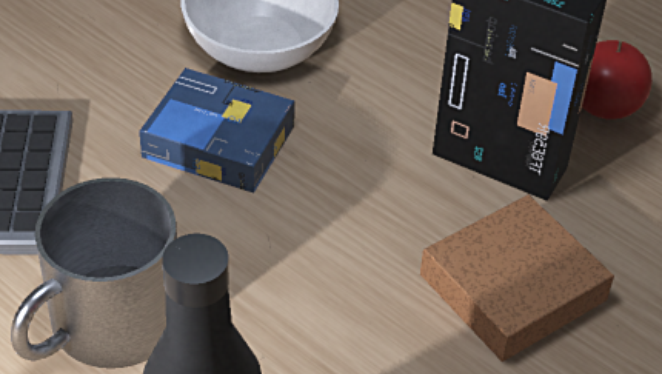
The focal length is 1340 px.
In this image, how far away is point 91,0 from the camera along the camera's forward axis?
3.592ft

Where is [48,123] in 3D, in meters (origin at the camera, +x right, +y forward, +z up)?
(-0.204, 0.970, 0.046)

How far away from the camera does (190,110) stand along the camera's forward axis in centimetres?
97.0

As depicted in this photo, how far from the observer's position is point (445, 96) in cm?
94.1

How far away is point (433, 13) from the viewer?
1.10 meters

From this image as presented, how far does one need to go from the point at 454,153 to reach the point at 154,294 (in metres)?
0.27

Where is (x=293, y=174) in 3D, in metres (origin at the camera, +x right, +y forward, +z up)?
(-0.027, 0.968, 0.009)

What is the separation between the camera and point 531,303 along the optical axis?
858 millimetres

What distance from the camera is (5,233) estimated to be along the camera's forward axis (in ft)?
2.96

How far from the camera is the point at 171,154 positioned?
3.143ft

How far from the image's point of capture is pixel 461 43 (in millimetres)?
902

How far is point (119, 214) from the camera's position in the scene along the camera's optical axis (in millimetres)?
862

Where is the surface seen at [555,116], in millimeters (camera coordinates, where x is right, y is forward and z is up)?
(152, 902, 48)
